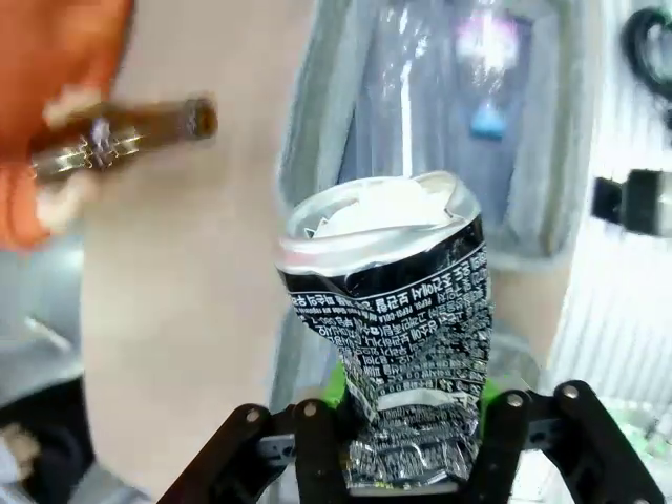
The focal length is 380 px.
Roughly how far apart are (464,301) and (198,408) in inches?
16.95

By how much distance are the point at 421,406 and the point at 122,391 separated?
1.656ft

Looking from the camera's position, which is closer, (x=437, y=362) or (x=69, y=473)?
(x=437, y=362)

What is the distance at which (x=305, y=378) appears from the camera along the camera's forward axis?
1.243ft

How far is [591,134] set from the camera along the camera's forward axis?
23.2 centimetres

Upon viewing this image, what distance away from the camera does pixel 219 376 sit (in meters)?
0.42

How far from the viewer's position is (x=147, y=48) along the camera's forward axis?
0.40 m

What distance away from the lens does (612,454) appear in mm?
70

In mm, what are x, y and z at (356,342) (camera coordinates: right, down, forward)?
(5, 22, 97)

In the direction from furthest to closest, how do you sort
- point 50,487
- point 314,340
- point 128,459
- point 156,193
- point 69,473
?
point 69,473 → point 50,487 → point 128,459 → point 156,193 → point 314,340

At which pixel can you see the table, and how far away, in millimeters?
(179, 316), 420 millimeters

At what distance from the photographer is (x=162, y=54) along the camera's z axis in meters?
0.40

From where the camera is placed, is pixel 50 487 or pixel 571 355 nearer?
pixel 571 355

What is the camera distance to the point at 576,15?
223 millimetres

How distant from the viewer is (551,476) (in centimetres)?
44.9

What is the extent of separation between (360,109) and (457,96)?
93 millimetres

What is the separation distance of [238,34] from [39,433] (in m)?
0.85

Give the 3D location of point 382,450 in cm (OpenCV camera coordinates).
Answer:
(1.5, 6.0, 10.8)
